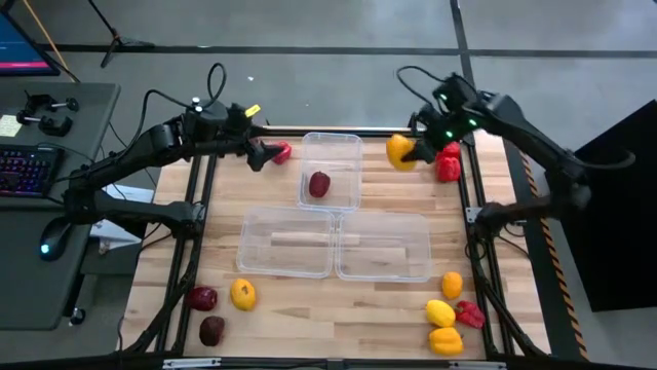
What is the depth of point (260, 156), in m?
0.699
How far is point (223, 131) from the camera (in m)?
0.718
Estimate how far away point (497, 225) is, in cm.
89.5
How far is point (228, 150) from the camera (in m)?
0.725
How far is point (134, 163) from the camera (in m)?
0.650
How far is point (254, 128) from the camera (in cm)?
81.4
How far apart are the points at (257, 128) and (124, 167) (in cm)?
30.2
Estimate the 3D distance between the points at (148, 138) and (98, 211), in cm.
21.9
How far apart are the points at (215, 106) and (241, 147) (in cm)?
12.0
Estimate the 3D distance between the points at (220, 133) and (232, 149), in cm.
4.4
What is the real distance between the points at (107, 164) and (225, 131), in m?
0.238
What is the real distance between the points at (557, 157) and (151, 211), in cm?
93.6
